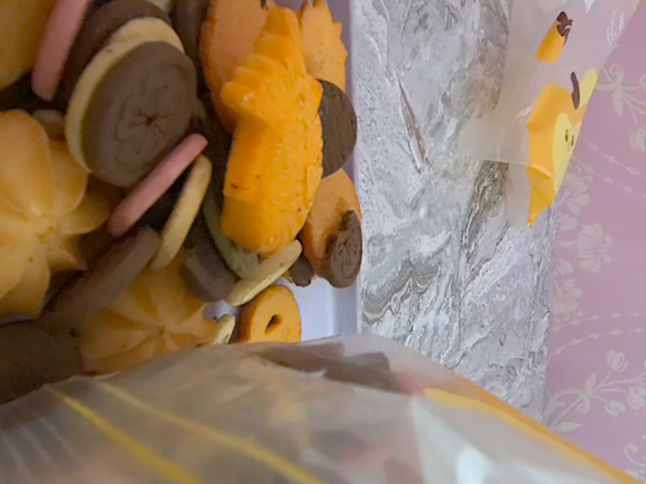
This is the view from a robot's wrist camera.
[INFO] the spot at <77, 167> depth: 141 millimeters
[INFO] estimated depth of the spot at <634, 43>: 588 millimeters
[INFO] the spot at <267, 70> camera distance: 151 millimeters
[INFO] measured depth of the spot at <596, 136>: 630 millimeters
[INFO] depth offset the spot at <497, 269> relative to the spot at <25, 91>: 322 millimeters
